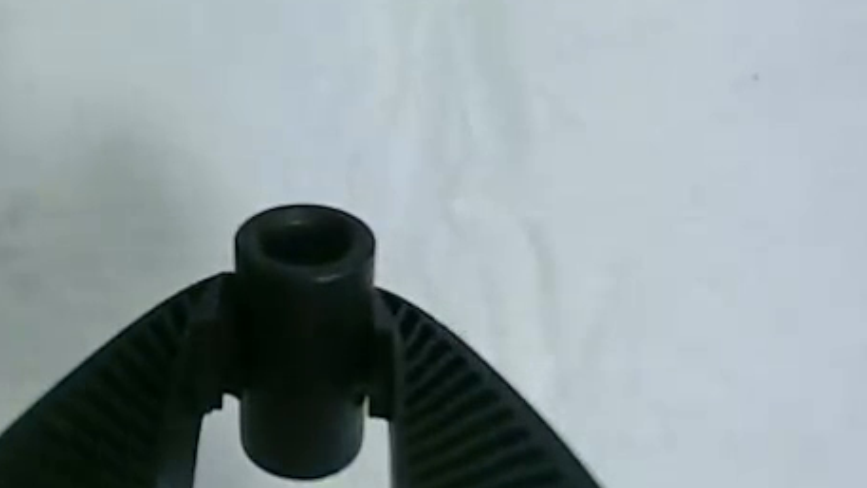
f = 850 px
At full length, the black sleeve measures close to 4 centimetres.
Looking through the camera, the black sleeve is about 12 centimetres away.
